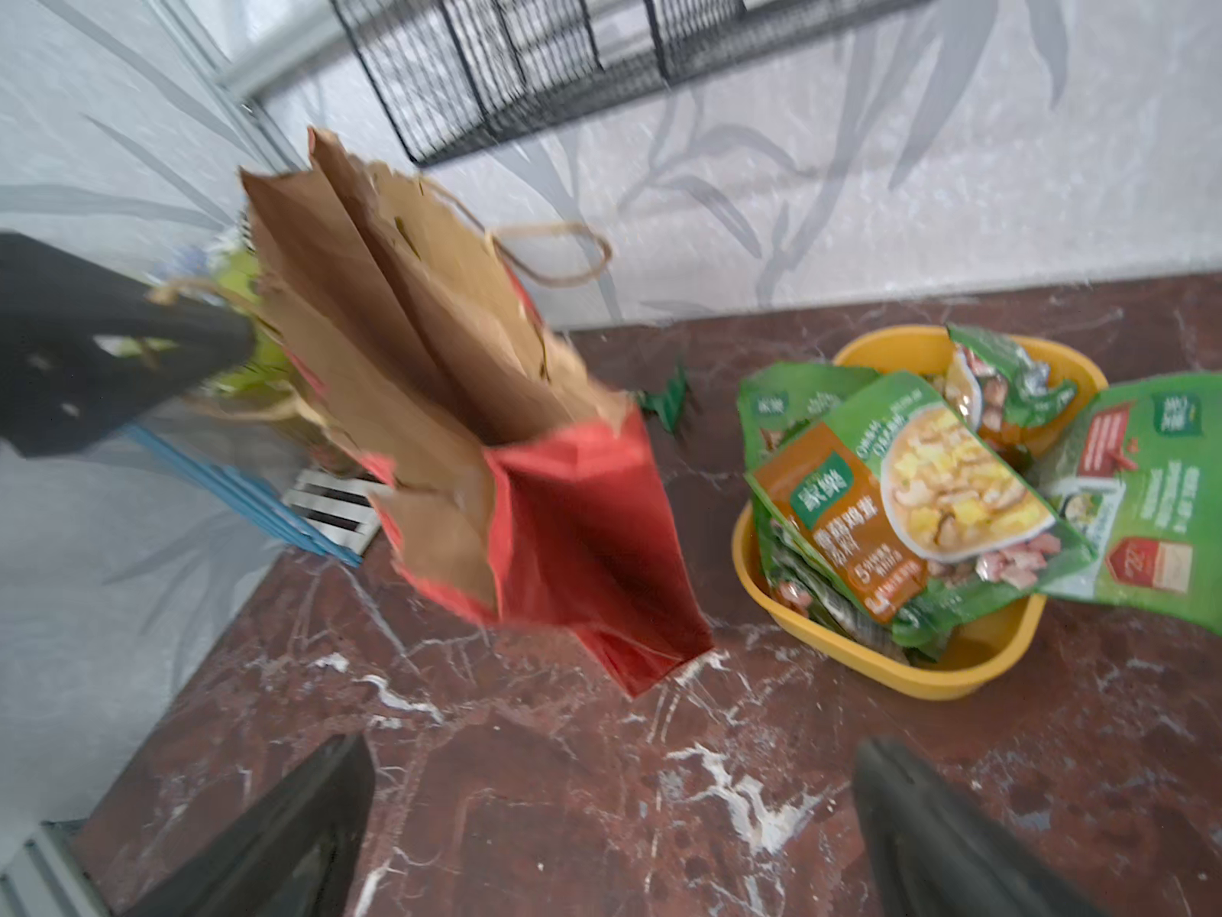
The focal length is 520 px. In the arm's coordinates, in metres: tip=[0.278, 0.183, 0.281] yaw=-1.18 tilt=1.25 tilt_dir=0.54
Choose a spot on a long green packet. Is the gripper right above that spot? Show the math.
Long green packet: at (1156, 472)
Going straight down, the gripper lands at: (811, 905)
Error right in the image ≈ 0.212 m
Error up in the image ≈ 0.144 m
Image right, in the arm's axes = (cos(yaw), sin(yaw)) = (cos(-1.18), sin(-1.18)) = (0.381, -0.925)
Image up, in the arm's axes = (-sin(yaw), cos(yaw)) = (0.925, 0.381)
Move = error right · image right + error up · image up = 0.212 · (0.381, -0.925) + 0.144 · (0.925, 0.381) = (0.214, -0.141) m
New position = tip + move = (0.278, 0.183) + (0.214, -0.141) = (0.492, 0.042) m
Length of the move = √(0.214² + (-0.141)²) = 0.256 m
Lined up (within 0.02 m)? 0.256 ≥ 0.02, so no
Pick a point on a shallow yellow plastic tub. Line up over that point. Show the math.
Shallow yellow plastic tub: at (892, 345)
Going straight down, the gripper lands at: (811, 905)
Error right in the image ≈ 0.149 m
Error up in the image ≈ 0.315 m
Image right, in the arm's axes = (cos(yaw), sin(yaw)) = (cos(-1.18), sin(-1.18)) = (0.381, -0.925)
Image up, in the arm's axes = (-sin(yaw), cos(yaw)) = (0.925, 0.381)
Move = error right · image right + error up · image up = 0.149 · (0.381, -0.925) + 0.315 · (0.925, 0.381) = (0.348, -0.018) m
New position = tip + move = (0.278, 0.183) + (0.348, -0.018) = (0.626, 0.165) m
Length of the move = √(0.348² + (-0.018)²) = 0.348 m
Lined up before moving (within 0.02 m)? 0.348 ≥ 0.02, so no
